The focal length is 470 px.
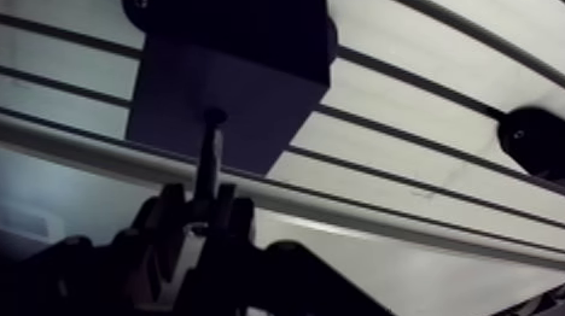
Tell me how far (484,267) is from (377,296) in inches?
5.89

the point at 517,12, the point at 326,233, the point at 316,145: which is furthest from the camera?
the point at 326,233

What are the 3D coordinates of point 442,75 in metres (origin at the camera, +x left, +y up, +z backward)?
(-0.097, 0.050, -0.266)

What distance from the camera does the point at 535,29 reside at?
0.748 feet

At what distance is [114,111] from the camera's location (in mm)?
311

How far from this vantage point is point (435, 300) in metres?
0.594

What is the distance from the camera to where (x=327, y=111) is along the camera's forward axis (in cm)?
30.6

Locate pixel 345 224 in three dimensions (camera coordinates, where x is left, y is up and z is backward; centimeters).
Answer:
(-5.8, -6.1, -41.7)

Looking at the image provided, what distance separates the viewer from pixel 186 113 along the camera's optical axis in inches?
7.85

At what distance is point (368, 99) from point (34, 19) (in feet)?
0.701

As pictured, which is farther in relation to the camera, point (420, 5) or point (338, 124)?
point (338, 124)

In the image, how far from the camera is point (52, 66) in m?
0.273

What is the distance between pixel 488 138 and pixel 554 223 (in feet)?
0.663

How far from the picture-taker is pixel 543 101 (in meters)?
0.277

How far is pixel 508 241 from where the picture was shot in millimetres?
465

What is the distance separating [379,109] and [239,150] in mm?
117

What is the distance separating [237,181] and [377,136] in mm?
124

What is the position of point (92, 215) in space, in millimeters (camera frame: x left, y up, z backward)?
(184, -56, -421)

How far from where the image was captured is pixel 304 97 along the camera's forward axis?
187mm

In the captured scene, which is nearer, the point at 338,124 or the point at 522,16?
the point at 522,16

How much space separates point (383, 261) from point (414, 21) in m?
0.309

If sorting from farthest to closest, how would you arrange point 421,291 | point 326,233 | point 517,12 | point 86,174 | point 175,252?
point 421,291, point 326,233, point 86,174, point 517,12, point 175,252

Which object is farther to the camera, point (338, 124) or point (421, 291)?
point (421, 291)
